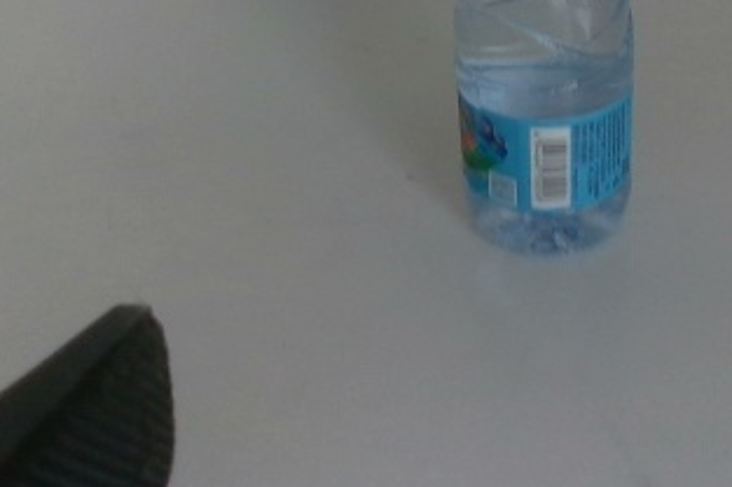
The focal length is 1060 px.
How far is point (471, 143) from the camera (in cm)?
39.6
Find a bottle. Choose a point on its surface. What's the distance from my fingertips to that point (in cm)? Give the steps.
Where the fingertips would meet: at (492, 374), depth ≈ 11.9 cm
Bottle: at (541, 3), depth ≈ 35.3 cm
Forward = object depth - fingertip depth = 35.3 - 11.9 = 23.4 cm
Right of the fingertips ≈ 2.9 cm
Down from the fingertips ≈ -6.1 cm
Straight-line distance = √(forward² + right² + down²) = √(23.4² + 2.9² + (-6.1)²) = 24.4 cm
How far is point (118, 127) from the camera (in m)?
0.509
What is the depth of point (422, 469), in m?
0.317
